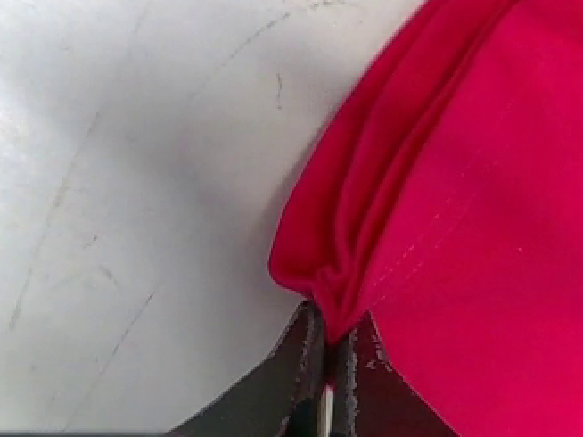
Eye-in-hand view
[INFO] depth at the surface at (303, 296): 6.7 in
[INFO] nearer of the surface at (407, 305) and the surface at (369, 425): the surface at (369, 425)
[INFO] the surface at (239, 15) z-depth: 5.7 in
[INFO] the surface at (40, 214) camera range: 5.8 in
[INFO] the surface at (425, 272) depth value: 6.4 in
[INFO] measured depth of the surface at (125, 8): 5.5 in
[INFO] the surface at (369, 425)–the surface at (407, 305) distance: 3.3 in
